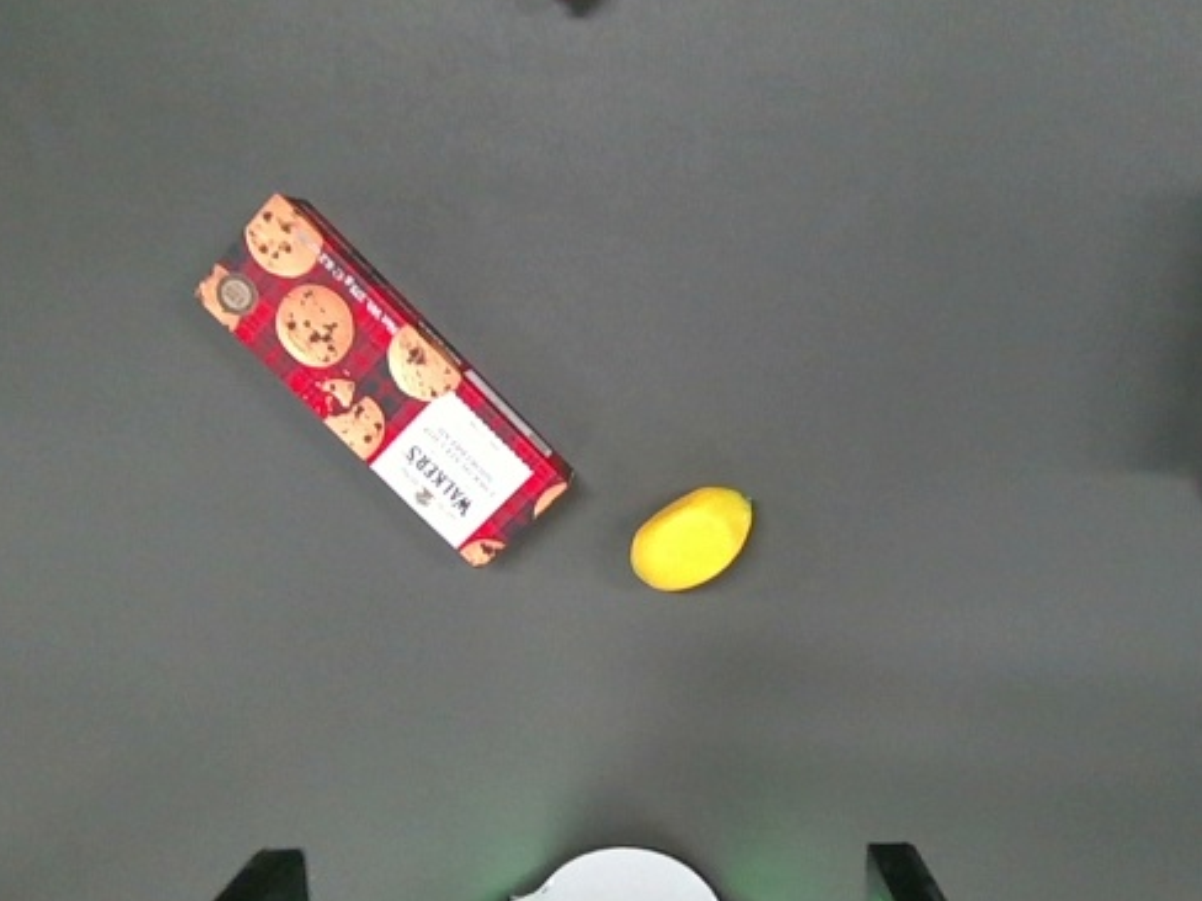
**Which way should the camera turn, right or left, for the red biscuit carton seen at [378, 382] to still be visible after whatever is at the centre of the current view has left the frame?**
Left

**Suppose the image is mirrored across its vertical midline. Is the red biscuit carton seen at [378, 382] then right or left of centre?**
Right

